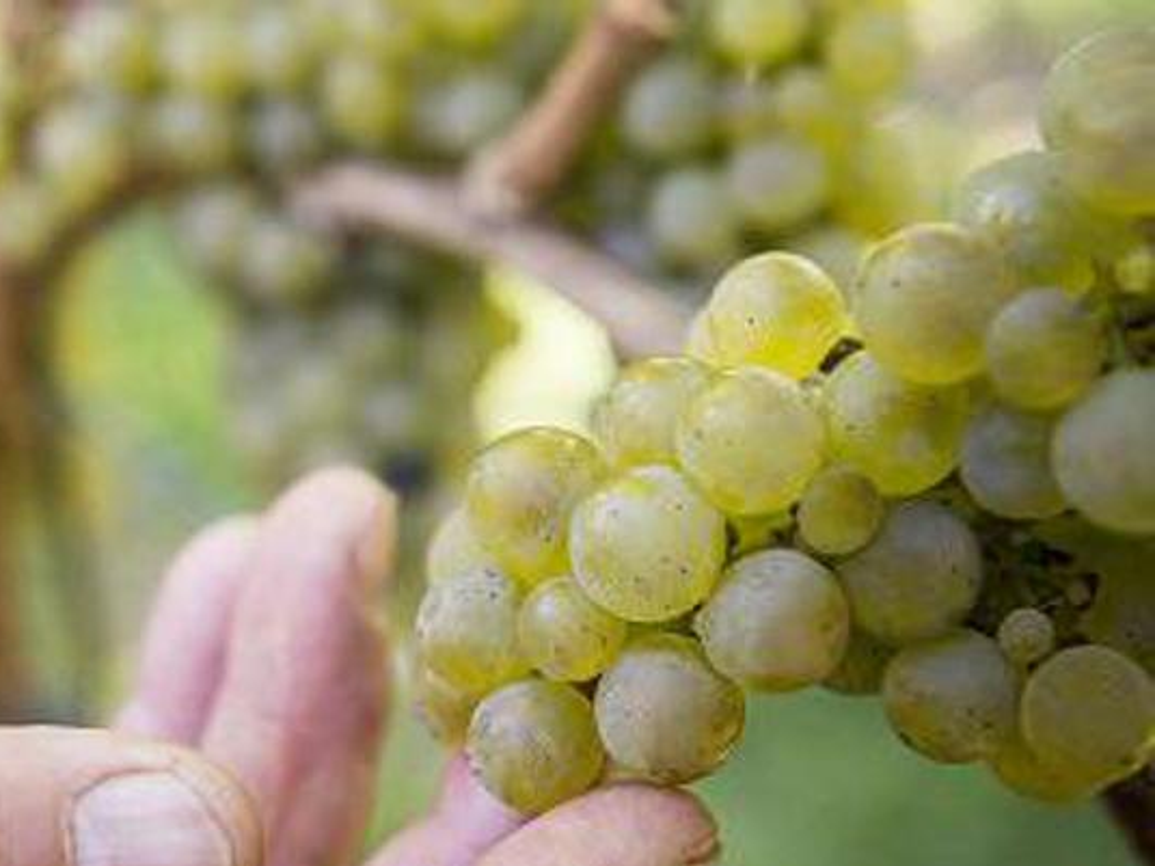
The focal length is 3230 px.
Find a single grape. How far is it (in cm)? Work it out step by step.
Pixel: (648, 545)
Opposite edges: (571, 551), (726, 540)
Size in pixels = √((726 − 571)² + (551 − 540)²) = 155 px
Actual size ≈ 1.3 cm
Depth = focal length × actual size / size in pixels = 3230 × 1.3 / 155 = 27.1 cm
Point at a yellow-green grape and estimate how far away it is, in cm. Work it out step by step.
Pixel: (931, 301)
Opposite edges: (905, 379), (955, 227)
Size in pixels = √((955 − 905)² + (379 − 227)²) = 160 px
Actual size ≈ 1.3 cm
Depth = focal length × actual size / size in pixels = 3230 × 1.3 / 160 = 26.2 cm
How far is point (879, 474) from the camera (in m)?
0.269
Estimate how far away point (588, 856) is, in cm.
27.3
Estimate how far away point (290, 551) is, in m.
0.366
